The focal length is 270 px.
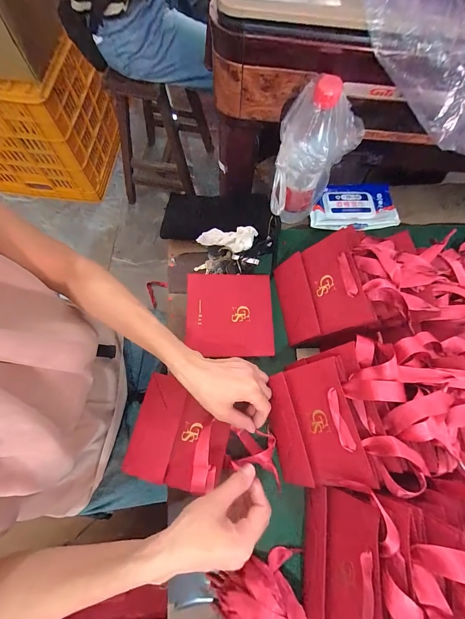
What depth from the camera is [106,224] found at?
1065mm

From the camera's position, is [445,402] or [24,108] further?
[24,108]

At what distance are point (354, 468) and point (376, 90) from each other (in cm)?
46.1

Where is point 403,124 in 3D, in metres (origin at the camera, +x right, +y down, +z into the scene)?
(0.249, -0.268, 0.401)

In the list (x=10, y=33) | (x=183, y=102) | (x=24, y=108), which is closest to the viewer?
(x=10, y=33)

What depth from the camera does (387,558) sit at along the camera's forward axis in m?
0.237

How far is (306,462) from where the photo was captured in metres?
0.330

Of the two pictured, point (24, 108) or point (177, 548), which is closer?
point (177, 548)

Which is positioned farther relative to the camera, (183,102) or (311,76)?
(183,102)

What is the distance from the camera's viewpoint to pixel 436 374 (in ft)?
0.946

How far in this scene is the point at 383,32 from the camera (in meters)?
0.306

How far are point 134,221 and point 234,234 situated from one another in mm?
730

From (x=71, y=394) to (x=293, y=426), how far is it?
292mm

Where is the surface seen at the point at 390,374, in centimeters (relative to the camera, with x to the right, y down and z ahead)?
(16.5, 6.9, 28.0)

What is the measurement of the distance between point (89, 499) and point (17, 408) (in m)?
0.256

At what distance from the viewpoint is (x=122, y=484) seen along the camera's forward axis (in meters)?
0.427

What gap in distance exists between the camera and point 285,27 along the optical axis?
0.309 meters

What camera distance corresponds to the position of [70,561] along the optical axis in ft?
0.922

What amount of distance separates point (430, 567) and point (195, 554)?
0.205 m

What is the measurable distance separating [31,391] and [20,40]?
3.057 feet

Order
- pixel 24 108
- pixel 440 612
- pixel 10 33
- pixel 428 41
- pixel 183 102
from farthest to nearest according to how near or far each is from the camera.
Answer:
pixel 183 102
pixel 24 108
pixel 10 33
pixel 428 41
pixel 440 612

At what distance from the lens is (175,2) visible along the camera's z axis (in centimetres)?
70.3

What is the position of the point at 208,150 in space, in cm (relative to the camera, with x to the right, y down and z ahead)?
(-10.9, -70.8, 121.7)
